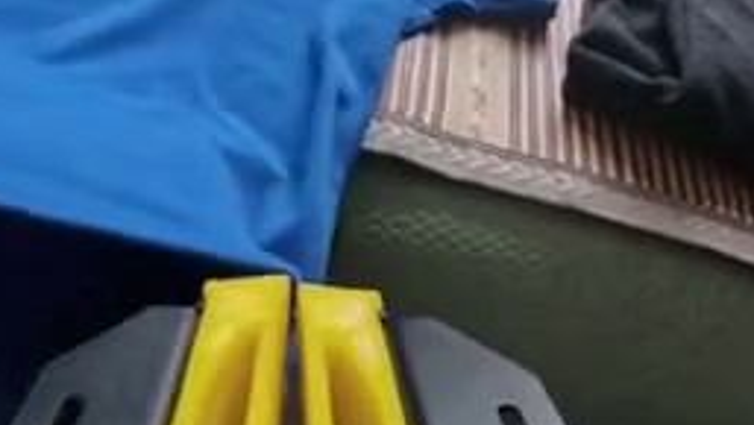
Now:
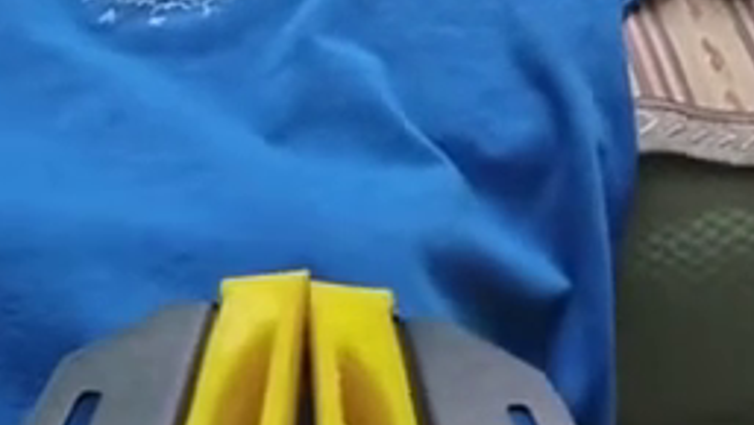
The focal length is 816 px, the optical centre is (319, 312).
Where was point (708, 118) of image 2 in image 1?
[447, 139]
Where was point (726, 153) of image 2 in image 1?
[446, 167]
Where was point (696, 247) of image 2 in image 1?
[403, 236]
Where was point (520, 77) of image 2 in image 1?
[297, 77]
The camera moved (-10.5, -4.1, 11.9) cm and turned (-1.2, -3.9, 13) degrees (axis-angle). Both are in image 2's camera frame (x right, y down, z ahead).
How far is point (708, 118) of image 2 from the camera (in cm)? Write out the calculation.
In image 1: (447, 139)
Lens distortion: too large to triangulate
Estimated depth ≈ 36.5 cm
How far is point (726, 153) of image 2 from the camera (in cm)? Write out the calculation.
In image 1: (446, 167)
Lens distortion: too large to triangulate
Estimated depth ≈ 35.6 cm
